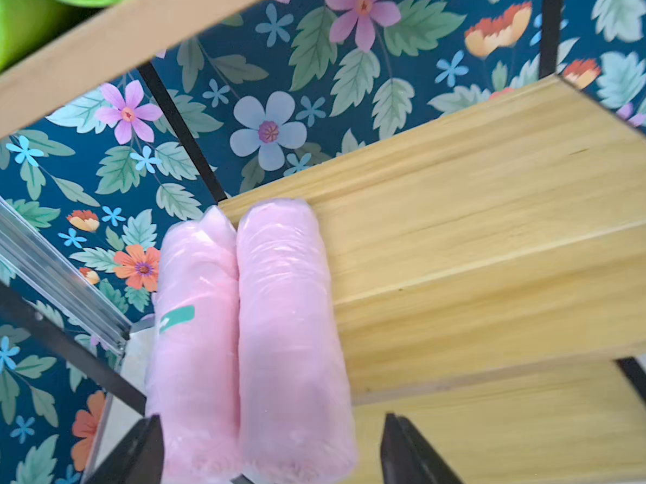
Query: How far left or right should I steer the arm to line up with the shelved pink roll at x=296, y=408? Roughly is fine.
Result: Right: 7 mm
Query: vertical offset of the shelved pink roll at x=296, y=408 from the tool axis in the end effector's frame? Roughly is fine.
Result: Down: 27 mm
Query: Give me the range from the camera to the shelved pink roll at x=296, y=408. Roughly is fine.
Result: 133 mm
